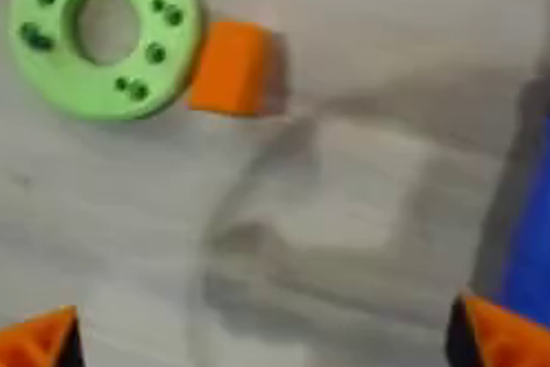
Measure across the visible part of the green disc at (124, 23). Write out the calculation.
Physical size ≈ 9.0 cm
Opposite edges: (7, 23), (199, 23)
Apparent size = 199 - 7 = 192 px
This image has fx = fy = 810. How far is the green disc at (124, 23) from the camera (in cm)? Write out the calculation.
Depth = focal length · physical size / apparent size = 810 · 9.0 / 192 = 38.0 cm
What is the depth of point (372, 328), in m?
0.406
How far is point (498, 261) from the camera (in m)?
0.393
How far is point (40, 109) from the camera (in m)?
0.401
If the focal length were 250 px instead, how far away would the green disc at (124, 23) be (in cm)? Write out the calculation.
Depth = focal length · physical size / apparent size = 250 · 9.0 / 192 = 11.7 cm
